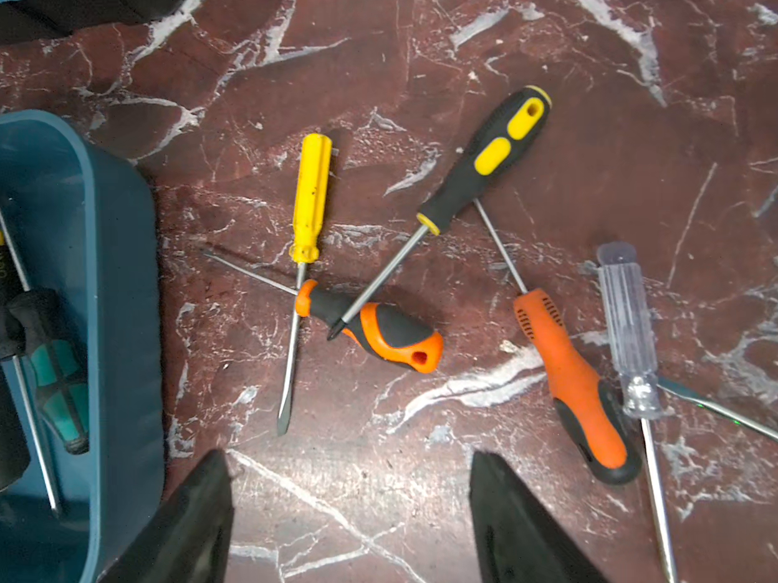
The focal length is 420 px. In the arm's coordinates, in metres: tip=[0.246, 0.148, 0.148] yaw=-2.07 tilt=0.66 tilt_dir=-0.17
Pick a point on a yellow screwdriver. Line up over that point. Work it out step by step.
Yellow screwdriver: pixel (312, 192)
Spot straight below the gripper: (412, 376)
Offset right in the picture ≈ -0.051 m
Offset up in the picture ≈ 0.093 m
Picture right, in the arm's axes = (cos(yaw), sin(yaw)) = (cos(-2.07), sin(-2.07)) = (-0.479, -0.878)
Picture up, in the arm's axes = (-sin(yaw), cos(yaw)) = (0.878, -0.479)
Move = offset right × picture right + offset up × picture up = -0.051 × (-0.479, -0.878) + 0.093 × (0.878, -0.479) = (0.106, 0.000) m
New position = tip + move = (0.246, 0.148) + (0.106, 0.000) = (0.352, 0.148) m
Distance to move = √(0.106² + 0.000²) = 0.106 m
Already lined up (within 0.02 m)? 0.106 ≥ 0.02, so no
